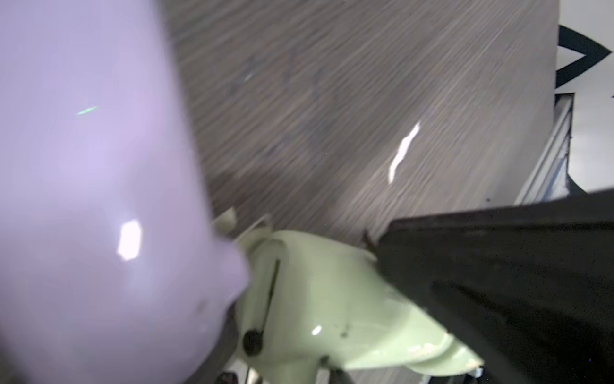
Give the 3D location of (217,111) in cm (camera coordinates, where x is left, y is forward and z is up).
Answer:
(2.4, 8.4, 2.0)

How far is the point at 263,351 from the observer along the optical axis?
8.4 centimetres

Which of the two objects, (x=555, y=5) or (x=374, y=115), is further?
(x=555, y=5)

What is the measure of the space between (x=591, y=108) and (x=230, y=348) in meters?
0.518

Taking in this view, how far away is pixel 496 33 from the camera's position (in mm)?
224

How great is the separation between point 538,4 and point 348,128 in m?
0.260

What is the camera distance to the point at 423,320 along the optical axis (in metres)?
0.101

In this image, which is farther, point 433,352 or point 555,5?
point 555,5

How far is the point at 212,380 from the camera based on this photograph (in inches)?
3.67

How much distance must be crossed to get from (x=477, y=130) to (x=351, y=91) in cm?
14.1

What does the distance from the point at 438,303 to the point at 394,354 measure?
28 millimetres

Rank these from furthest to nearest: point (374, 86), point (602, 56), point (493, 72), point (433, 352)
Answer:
point (602, 56) > point (493, 72) > point (374, 86) > point (433, 352)

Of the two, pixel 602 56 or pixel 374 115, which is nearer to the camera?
pixel 374 115

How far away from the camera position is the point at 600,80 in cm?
41.0

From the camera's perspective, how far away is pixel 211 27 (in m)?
0.080

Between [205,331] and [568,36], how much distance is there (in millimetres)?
497

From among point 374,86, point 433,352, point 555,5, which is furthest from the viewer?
point 555,5

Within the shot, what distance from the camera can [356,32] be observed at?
0.395 ft

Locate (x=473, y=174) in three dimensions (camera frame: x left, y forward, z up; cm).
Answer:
(-11.4, 23.2, 1.1)

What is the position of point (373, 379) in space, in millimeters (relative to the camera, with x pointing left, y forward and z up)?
(-35, 170, -95)

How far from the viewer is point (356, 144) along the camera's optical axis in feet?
0.427

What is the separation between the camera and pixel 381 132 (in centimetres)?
14.2

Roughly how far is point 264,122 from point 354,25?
0.173 feet
